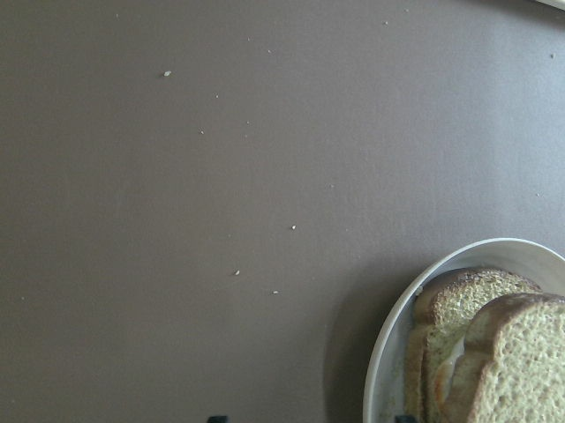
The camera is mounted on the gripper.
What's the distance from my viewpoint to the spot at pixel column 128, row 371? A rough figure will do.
8 inches.

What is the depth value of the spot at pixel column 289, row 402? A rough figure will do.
9 inches.

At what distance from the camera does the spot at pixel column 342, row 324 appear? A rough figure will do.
10 inches.

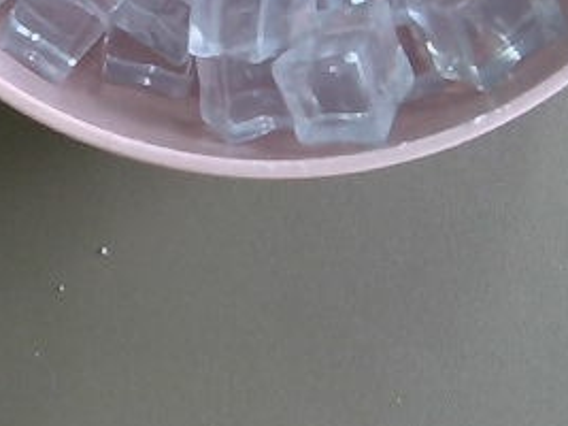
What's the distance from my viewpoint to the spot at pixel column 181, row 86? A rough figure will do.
10 inches.

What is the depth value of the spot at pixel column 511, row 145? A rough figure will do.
12 inches.

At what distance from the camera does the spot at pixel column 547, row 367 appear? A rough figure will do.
12 inches.

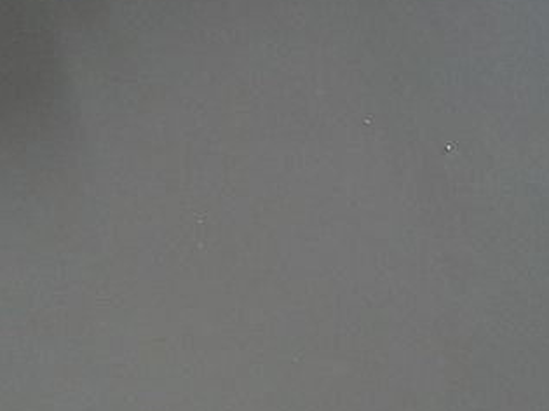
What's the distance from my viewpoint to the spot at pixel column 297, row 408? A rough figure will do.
15 inches.

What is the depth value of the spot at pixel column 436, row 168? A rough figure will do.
15 inches.

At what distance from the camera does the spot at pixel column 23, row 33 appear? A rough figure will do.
16 inches.

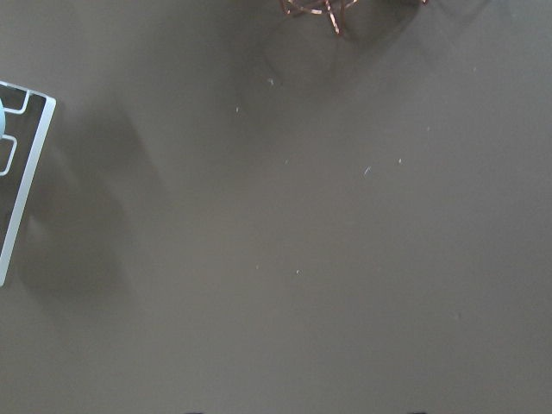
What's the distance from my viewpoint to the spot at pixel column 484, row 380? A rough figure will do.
16 inches.

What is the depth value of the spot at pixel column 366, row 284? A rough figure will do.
17 inches.

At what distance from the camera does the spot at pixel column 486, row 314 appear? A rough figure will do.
16 inches.

